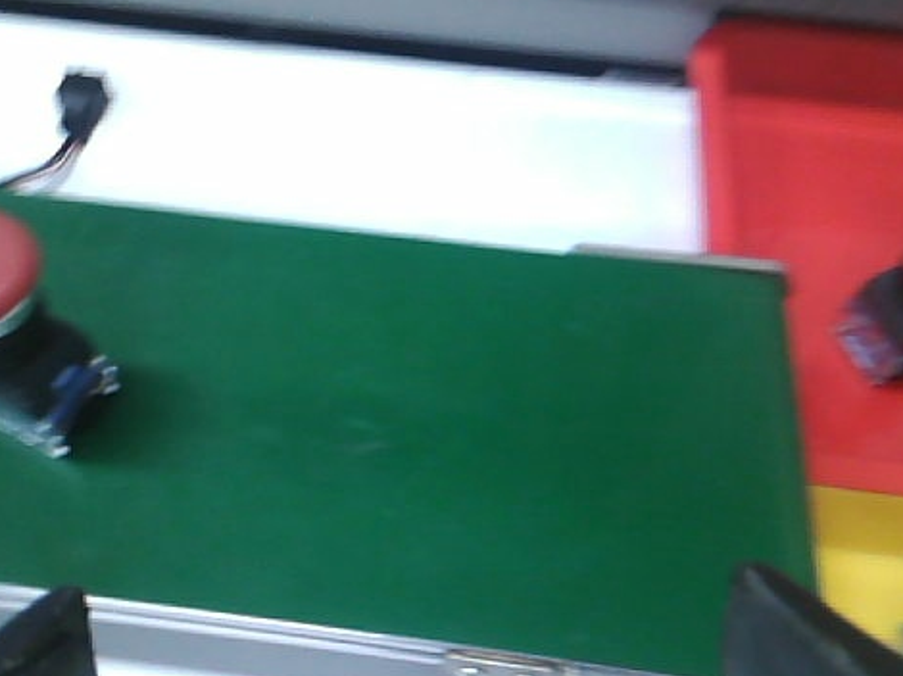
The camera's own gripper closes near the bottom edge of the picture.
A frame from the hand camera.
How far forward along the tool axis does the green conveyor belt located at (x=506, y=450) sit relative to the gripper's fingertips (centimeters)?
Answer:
18.0 centimeters
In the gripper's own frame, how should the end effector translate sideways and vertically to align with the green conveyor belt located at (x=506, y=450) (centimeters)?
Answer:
Right 3.0 centimeters, down 5.4 centimeters
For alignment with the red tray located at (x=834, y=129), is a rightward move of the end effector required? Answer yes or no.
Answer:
Yes
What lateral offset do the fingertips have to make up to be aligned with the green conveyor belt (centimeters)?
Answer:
Right 3.0 centimeters
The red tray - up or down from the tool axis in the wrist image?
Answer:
Up
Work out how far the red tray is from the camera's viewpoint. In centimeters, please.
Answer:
47.3 centimeters
